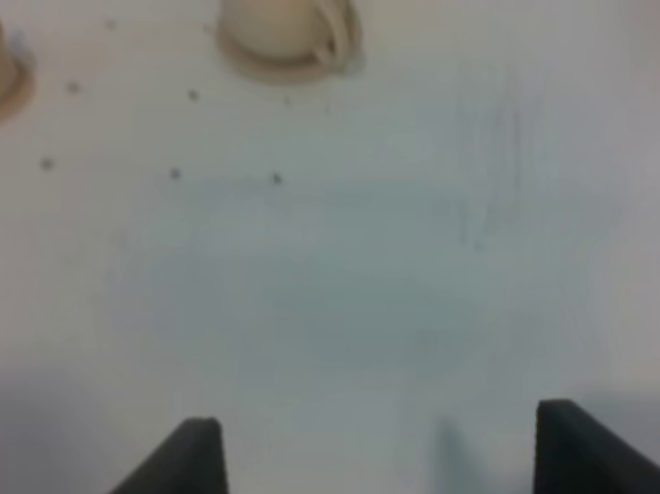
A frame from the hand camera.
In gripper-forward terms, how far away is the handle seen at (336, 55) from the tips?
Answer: 0.403 m.
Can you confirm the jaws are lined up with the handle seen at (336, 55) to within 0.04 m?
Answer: Yep.
